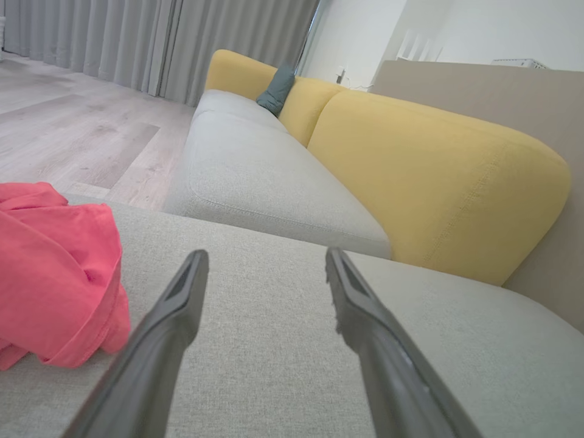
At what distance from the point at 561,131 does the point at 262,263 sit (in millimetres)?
930

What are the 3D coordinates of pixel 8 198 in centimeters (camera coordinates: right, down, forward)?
(-24.0, -1.8, 22.5)

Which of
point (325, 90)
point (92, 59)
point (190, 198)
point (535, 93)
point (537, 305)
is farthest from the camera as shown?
point (92, 59)

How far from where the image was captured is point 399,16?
5.783 feet

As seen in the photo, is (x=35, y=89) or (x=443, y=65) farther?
(x=35, y=89)

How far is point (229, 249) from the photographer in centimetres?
39.4

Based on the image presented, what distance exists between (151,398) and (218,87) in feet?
9.70

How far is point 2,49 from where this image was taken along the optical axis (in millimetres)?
2751

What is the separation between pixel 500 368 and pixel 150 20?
3.88m

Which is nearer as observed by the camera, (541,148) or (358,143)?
(541,148)

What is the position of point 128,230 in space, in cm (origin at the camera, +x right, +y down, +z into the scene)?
(-20.4, 1.4, 35.4)

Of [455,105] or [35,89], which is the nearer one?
[455,105]

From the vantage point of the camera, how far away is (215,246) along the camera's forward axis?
1.276 ft

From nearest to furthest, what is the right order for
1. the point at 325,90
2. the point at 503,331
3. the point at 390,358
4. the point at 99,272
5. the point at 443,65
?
the point at 390,358
the point at 99,272
the point at 503,331
the point at 443,65
the point at 325,90

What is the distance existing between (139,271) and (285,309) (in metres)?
0.16

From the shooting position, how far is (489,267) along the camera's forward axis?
0.79 m

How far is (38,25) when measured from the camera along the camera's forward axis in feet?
9.11

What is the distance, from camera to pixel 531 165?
686mm

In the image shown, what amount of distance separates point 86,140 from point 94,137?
0.10 metres

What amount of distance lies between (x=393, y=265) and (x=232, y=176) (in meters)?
0.41

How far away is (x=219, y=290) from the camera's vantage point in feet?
1.02

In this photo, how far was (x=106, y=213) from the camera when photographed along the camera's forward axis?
0.799 ft

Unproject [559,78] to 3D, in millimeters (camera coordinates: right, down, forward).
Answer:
(742, -389, 867)
